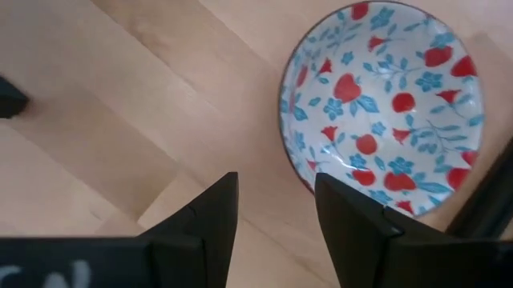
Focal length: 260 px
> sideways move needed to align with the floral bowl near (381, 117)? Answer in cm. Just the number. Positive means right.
8.0
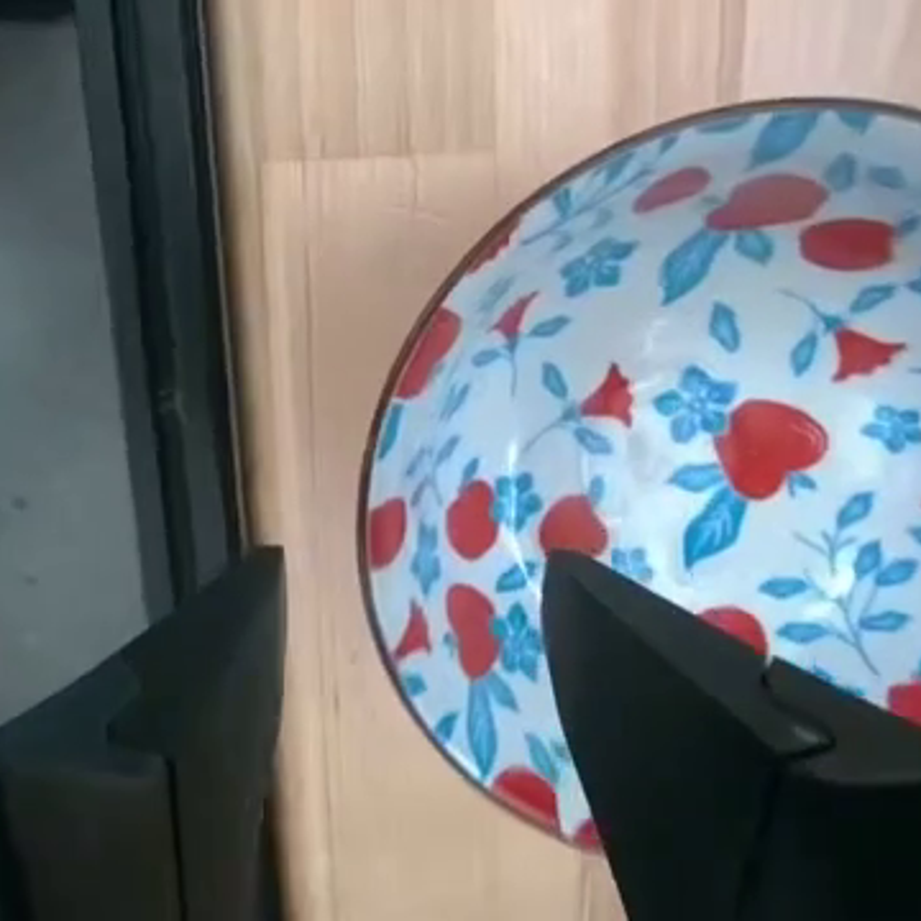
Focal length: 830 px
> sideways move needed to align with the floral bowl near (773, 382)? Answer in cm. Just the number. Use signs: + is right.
7.1
